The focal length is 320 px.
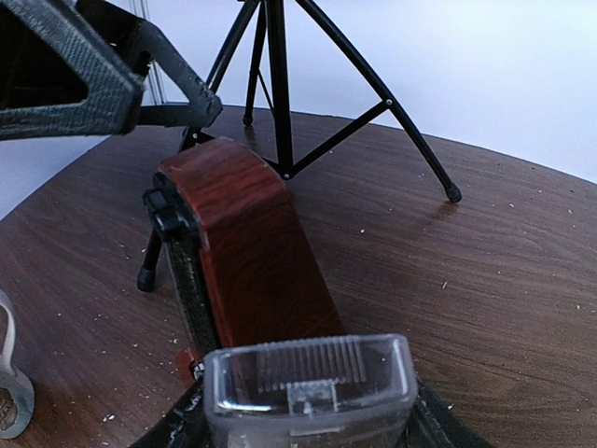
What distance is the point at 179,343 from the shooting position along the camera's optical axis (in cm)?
24.9

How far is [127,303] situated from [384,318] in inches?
9.81

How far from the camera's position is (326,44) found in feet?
1.68

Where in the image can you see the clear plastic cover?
(307, 385)

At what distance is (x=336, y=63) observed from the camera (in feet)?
1.73

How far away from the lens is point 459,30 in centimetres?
39.9

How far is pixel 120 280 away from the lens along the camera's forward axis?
30.2cm

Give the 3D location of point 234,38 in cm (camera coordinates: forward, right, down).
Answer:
(24.8, -6.1, -16.4)

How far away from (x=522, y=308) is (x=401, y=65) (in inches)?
16.59

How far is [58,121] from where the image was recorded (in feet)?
0.24

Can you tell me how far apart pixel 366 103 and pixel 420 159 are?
162mm

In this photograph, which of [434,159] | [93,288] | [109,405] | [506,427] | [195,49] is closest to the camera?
[506,427]

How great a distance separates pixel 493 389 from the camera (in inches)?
7.88

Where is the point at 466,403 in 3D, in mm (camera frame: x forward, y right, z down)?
(196, 128, 142)

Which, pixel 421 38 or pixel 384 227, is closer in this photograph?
pixel 384 227

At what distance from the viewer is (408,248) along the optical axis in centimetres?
32.5

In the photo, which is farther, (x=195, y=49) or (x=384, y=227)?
(x=195, y=49)

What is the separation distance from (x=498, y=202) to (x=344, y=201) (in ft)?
0.71
